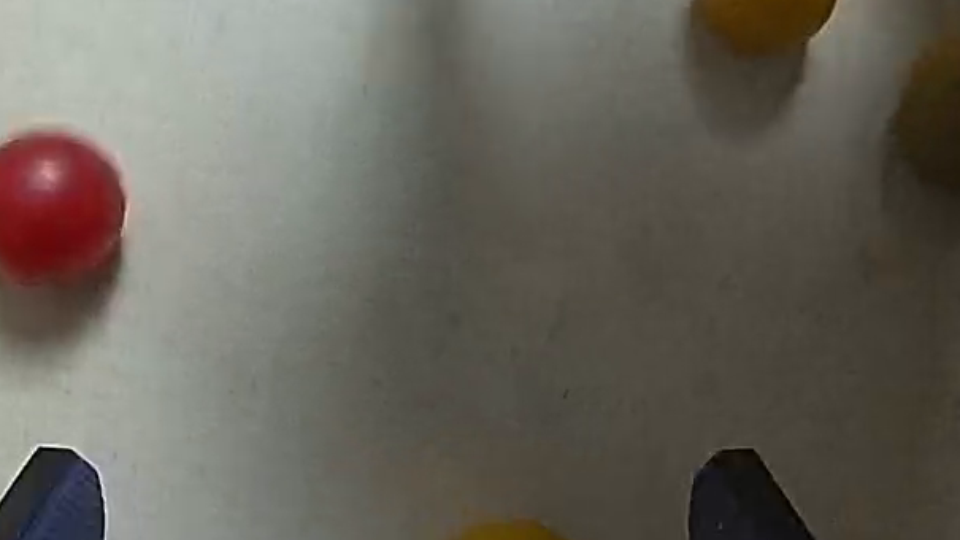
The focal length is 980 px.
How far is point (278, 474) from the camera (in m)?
0.13
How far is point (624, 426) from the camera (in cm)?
13.3
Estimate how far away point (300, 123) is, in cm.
14.3
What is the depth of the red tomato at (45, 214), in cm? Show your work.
Actual span ~ 2.0 cm
Endpoints: (45, 132), (45, 280)
Apparent span = 280 - 132 = 148 px
Distance = focal length * actual span / apparent span = 980 * 2.0 / 148 = 13.2 cm
